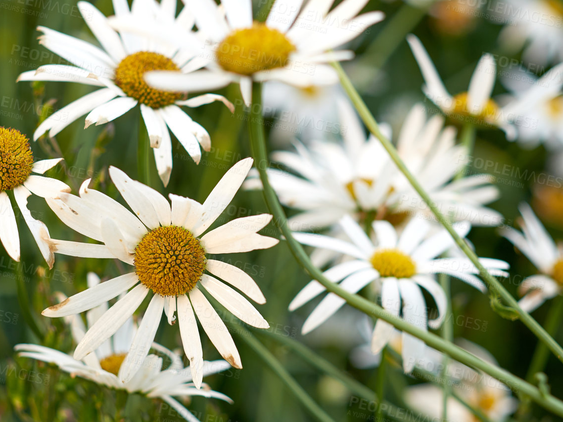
Measured end to end, the white petal at (93, 296) is approximately 3 centimetres.
Measured end to end, the yellow disc floret at (253, 49) is approximately 2 centimetres.
